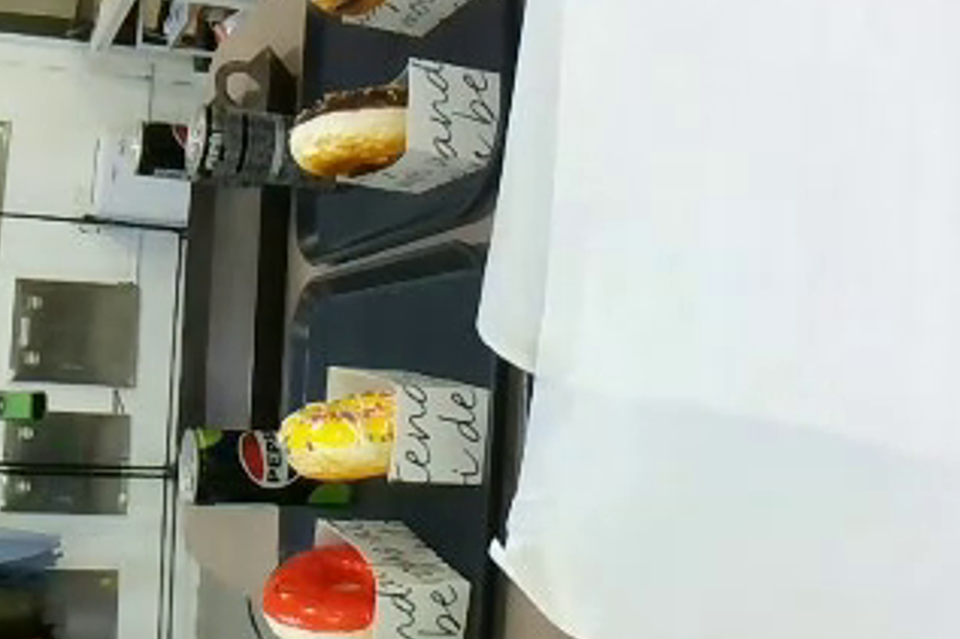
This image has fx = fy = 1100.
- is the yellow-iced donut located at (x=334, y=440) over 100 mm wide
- no
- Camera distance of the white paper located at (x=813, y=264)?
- approximately 333 mm
